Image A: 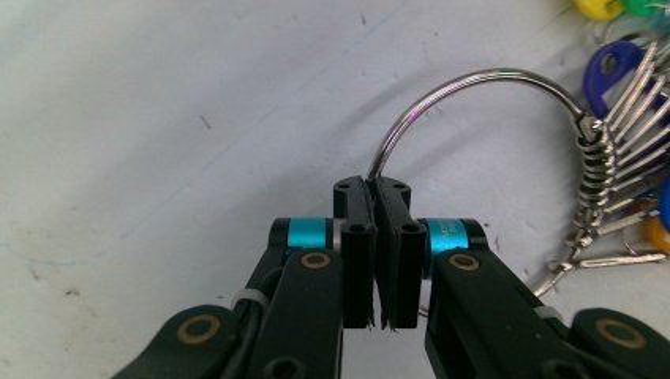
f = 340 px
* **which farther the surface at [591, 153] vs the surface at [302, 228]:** The surface at [591, 153]
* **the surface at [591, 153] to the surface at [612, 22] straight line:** 4.5 cm
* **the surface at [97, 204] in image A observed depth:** 12.6 cm
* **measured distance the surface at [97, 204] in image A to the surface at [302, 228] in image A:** 9.0 cm
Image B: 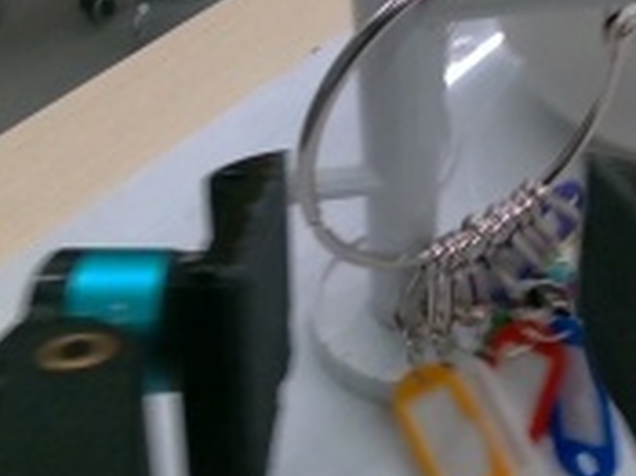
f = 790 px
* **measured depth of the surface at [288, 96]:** 33.0 cm
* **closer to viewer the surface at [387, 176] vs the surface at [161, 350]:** The surface at [161, 350]
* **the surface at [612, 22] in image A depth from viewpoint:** 11.6 cm
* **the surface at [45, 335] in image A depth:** 13.4 cm
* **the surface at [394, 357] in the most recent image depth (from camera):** 24.4 cm
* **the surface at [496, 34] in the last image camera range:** 32.4 cm
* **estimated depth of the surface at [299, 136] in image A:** 12.2 cm
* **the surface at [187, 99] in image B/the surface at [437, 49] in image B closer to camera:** The surface at [437, 49] in image B
